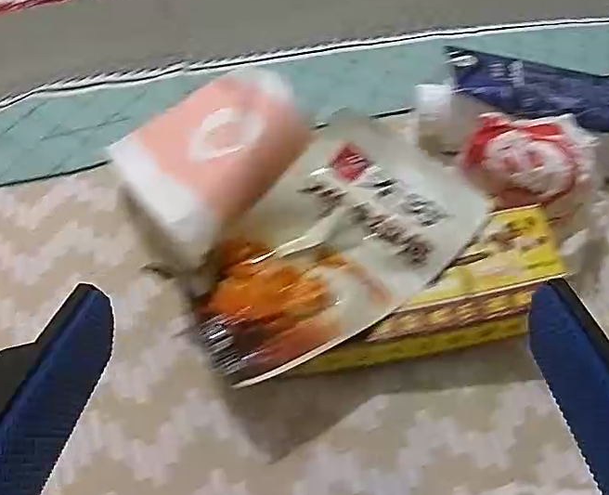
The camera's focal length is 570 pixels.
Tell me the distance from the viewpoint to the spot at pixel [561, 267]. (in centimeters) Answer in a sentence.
The spot at pixel [561, 267] lies at roughly 20.9 centimeters from the camera.
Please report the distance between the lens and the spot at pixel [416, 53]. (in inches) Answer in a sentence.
From the lens, the spot at pixel [416, 53] is about 15.3 inches away.
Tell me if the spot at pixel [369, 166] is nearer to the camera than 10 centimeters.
no
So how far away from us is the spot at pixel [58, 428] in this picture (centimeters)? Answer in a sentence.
The camera is separated from the spot at pixel [58, 428] by 8.8 centimeters.
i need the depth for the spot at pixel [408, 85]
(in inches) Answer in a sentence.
From where the picture was taken, the spot at pixel [408, 85] is about 14.1 inches away.
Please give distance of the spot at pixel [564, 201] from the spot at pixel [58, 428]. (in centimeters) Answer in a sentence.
As the crow flies, the spot at pixel [564, 201] to the spot at pixel [58, 428] is 21.5 centimeters.
